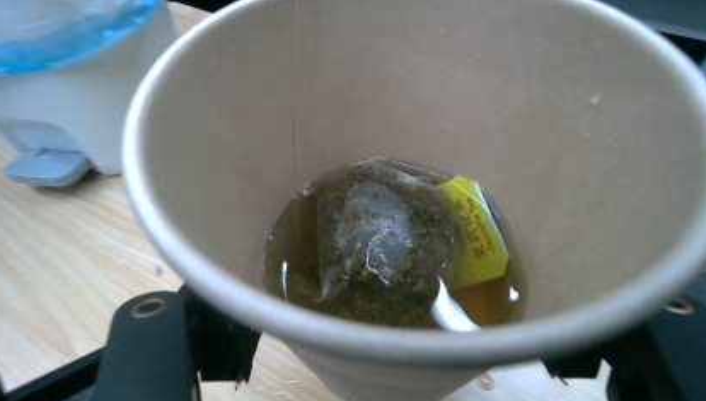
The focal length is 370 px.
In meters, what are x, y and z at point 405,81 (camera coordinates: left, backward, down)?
(-0.016, -0.114, -0.037)

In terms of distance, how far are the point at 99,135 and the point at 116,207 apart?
69 millimetres

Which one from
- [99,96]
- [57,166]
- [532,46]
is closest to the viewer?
[532,46]

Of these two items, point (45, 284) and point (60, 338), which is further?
point (45, 284)

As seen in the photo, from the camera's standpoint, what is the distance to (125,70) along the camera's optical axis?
326mm

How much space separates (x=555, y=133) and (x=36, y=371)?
0.344 m

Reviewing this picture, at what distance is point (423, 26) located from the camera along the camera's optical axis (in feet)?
0.317

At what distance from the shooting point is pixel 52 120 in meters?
0.319

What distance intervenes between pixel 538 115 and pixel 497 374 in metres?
0.223

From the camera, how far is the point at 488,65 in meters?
0.095

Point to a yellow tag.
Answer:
(478, 231)

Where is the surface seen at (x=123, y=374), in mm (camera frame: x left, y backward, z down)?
(32, -51, 24)

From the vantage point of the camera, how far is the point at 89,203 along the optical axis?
0.357m

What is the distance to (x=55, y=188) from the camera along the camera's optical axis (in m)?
0.369

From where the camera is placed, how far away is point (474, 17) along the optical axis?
9.0 centimetres

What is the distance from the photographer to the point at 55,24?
0.865 feet

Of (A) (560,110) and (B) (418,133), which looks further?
(B) (418,133)

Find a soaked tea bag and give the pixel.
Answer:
(377, 241)

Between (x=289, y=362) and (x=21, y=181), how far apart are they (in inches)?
12.14
